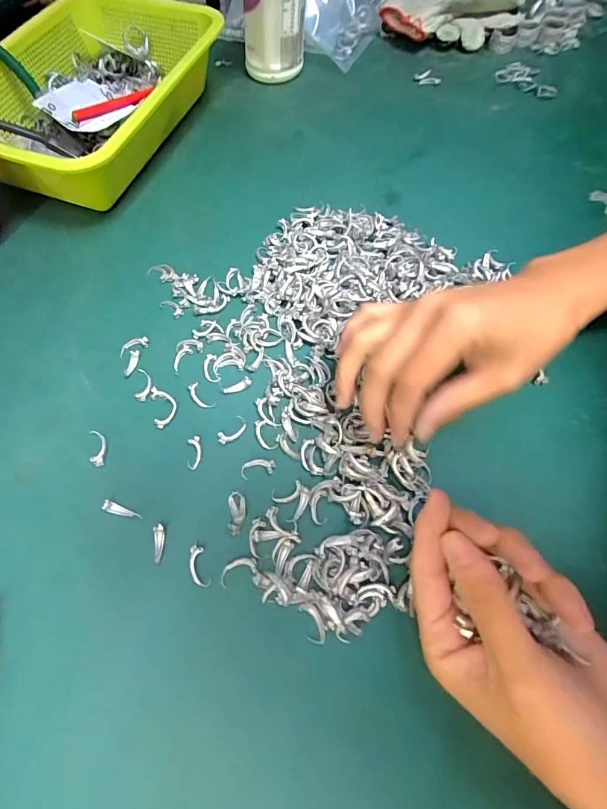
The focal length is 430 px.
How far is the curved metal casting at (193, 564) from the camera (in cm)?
24.4
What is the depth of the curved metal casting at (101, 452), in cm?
28.3
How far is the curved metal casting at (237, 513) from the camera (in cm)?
25.7
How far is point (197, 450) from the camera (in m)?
0.275
